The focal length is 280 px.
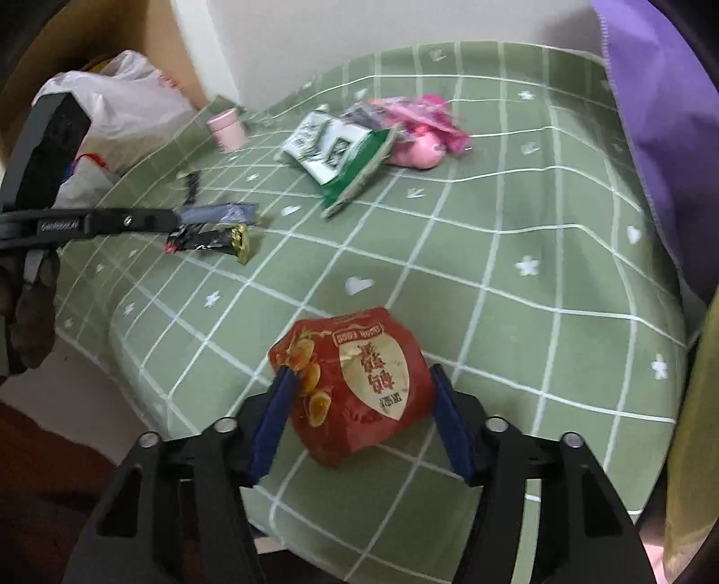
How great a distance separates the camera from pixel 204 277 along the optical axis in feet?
0.69

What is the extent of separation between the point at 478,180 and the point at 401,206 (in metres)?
0.06

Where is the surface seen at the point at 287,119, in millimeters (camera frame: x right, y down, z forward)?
(-114, -285, 352)

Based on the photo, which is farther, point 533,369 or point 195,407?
point 195,407

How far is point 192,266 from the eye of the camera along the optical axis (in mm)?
223

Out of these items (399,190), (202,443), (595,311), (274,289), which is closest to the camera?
(202,443)

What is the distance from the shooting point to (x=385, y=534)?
96 mm

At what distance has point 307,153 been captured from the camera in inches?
8.85

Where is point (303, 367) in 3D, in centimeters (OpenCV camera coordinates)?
(-2.5, 2.8, 11.5)

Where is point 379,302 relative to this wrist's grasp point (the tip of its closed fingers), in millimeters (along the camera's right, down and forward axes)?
(10, -37, 36)

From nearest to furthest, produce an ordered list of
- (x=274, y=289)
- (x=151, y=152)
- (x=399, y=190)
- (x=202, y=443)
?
(x=202, y=443) < (x=274, y=289) < (x=399, y=190) < (x=151, y=152)

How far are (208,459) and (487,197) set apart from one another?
0.696 ft

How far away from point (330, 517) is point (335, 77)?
42.2cm

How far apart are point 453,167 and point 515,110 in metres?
0.09

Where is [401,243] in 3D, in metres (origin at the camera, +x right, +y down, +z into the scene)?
(0.028, -0.041, 0.187)

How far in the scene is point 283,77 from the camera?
320 mm

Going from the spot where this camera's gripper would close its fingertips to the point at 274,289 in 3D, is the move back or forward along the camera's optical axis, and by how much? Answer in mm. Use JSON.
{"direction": "forward", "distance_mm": 57}

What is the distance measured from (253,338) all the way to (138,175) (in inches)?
14.41

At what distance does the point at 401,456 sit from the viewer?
0.384 ft

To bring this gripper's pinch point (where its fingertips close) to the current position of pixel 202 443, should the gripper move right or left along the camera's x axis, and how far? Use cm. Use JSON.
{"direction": "left", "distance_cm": 4.7}

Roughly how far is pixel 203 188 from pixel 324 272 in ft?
0.87

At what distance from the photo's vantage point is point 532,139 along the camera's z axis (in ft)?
0.51

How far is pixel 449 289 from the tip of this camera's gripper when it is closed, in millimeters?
75

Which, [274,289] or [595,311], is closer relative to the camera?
[595,311]

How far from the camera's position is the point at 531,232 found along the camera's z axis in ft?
0.48

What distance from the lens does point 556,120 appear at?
15.1 cm

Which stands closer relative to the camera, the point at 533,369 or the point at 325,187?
the point at 533,369
